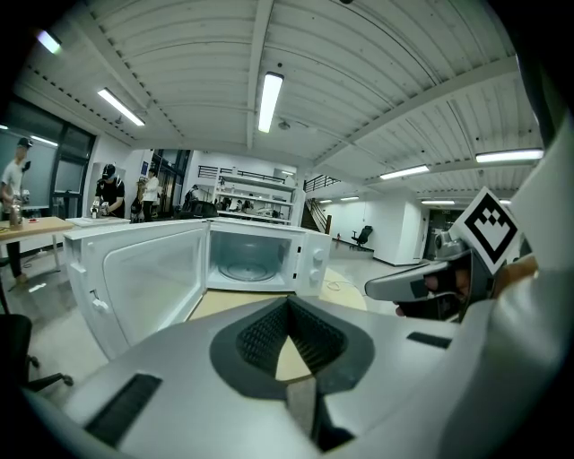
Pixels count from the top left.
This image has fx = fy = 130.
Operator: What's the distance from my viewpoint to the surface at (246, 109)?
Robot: roughly 180.9 centimeters
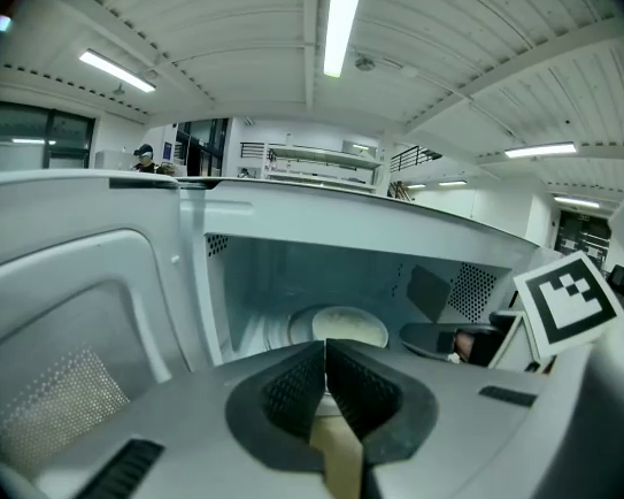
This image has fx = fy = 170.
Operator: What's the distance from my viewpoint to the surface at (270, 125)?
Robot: roughly 518.7 centimeters
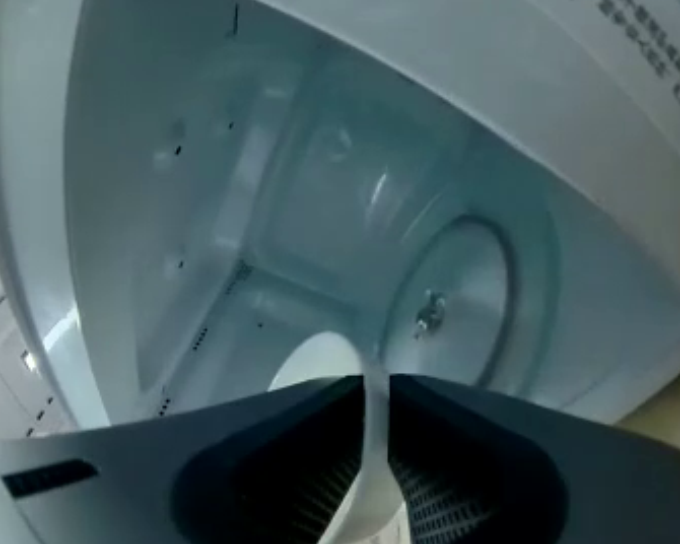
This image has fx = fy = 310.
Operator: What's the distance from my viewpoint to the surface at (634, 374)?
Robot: roughly 8.8 centimeters
